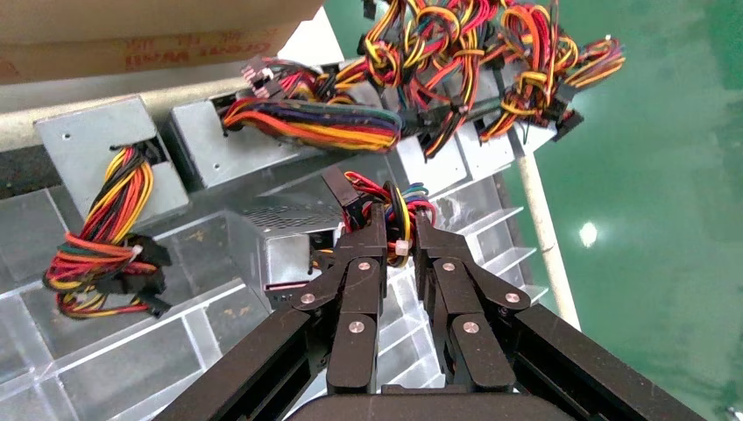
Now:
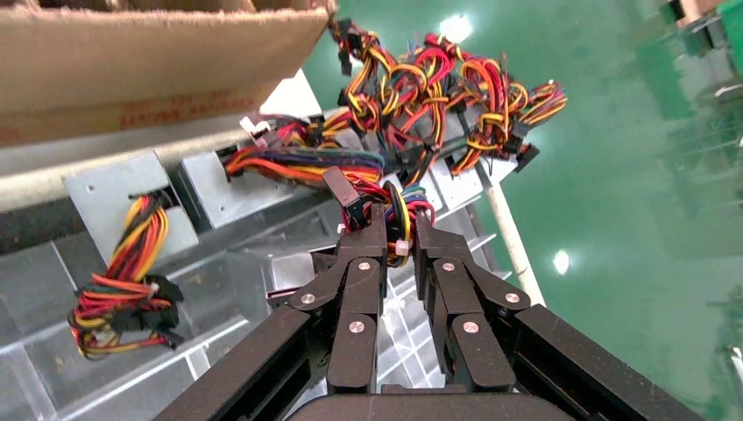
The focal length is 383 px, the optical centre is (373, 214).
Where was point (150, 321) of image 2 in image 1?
[133, 285]
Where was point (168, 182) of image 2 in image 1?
[155, 134]
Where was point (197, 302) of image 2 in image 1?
[198, 260]
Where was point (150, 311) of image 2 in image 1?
[133, 275]
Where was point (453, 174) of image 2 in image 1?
[482, 140]
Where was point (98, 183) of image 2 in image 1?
[75, 131]
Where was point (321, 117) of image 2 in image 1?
[336, 66]
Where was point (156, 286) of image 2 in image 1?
[139, 249]
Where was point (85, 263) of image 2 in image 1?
hidden
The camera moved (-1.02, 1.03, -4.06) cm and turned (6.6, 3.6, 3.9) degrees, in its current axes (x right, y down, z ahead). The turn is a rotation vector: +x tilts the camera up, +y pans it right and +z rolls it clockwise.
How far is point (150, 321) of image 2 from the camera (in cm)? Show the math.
In image 1: (133, 285)
Lens distortion: small
Corrected for the turn = (133, 285) rotated by (-6.6, -3.6, -3.9) degrees = (97, 355)
Shift in x = 97 - 150 = -53 px
Pixels from centre = 97 - 373 = -276 px
Depth = (focal length * move right - pixels from centre * move ahead) / shift = (383 * (-1.02) - (-276) * (-4.06)) / (-53) = (-390.66 - 1120.56) / (-53) = -1511.22 / (-53) = 28.5 cm
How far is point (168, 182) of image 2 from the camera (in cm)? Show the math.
In image 1: (155, 134)
Lens distortion: small
Corrected for the turn = (155, 134) rotated by (-6.6, -3.6, -3.9) degrees = (122, 193)
Shift in x = 122 - 168 = -46 px
Pixels from centre = 122 - 373 = -251 px
Depth = (focal length * move right - pixels from centre * move ahead) / shift = (383 * (-1.02) - (-251) * (-4.06)) / (-46) = (-390.66 - 1019.06) / (-46) = -1409.72 / (-46) = 30.6 cm
